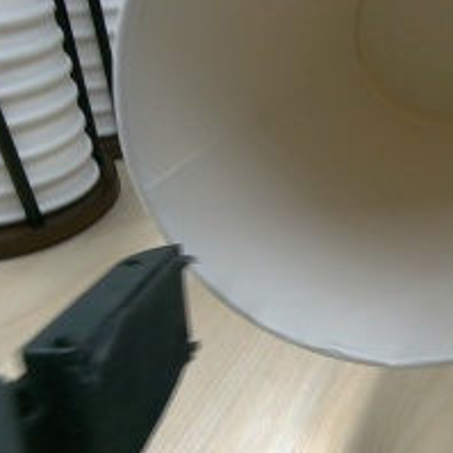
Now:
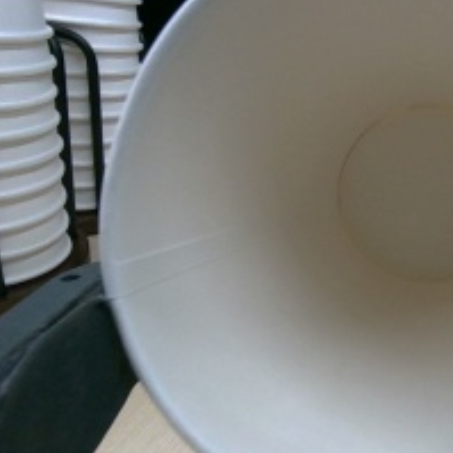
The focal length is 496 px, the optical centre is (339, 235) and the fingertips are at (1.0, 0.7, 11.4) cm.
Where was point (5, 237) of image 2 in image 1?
[31, 165]
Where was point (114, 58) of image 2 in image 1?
out of view
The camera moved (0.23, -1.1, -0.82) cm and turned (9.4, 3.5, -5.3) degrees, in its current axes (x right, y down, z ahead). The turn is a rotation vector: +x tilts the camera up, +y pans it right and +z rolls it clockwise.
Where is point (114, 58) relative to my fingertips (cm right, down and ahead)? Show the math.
Match in image 1: out of view, so can't triangulate
Depth ~ 30.3 cm
Right of the camera = (x - centre x) * depth / focal length = (114 - 339) * 30.3 / 496 = -13.7 cm
Down from the camera = (y - centre y) * depth / focal length = (58 - 235) * 30.3 / 496 = -10.8 cm
Offset = (right, down, depth) - fingertips = (-13.7, -10.8, 30.3) - (1.0, 0.7, 11.4) = (-14.7, -11.5, 18.9) cm
If I closed now, would that point be between the fingertips? no
